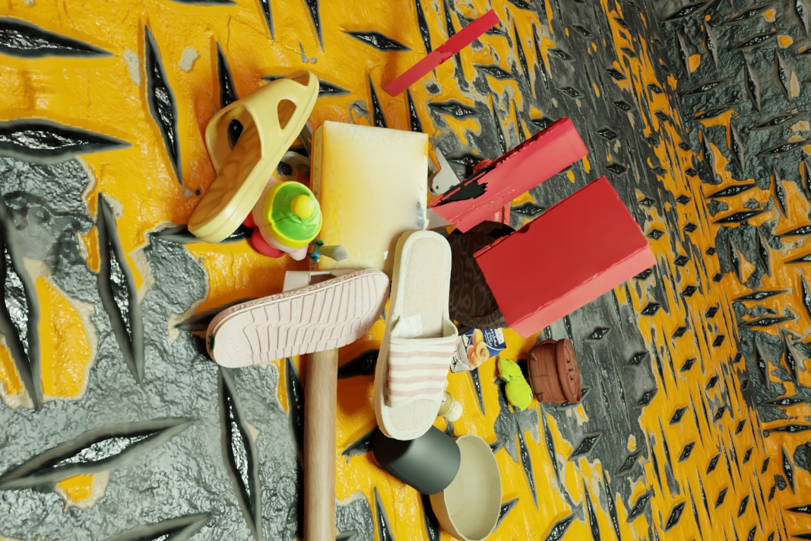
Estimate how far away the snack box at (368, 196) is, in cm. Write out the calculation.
Endpoints: (368, 126), (368, 268)
Actual size ~ 18.4 cm
Size in the image = 268 - 126 = 142 px
Focal length ~ 700 px
Depth = focal length * actual size / size in the image = 700 * 18.4 / 142 = 90.7 cm
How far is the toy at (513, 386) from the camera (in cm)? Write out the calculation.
Endpoints: (507, 359), (524, 410)
Actual size ~ 9.4 cm
Size in the image = sqrt((524 - 507)**2 + (410 - 359)**2) = 54 px
Depth = focal length * actual size / size in the image = 700 * 9.4 / 54 = 121.9 cm
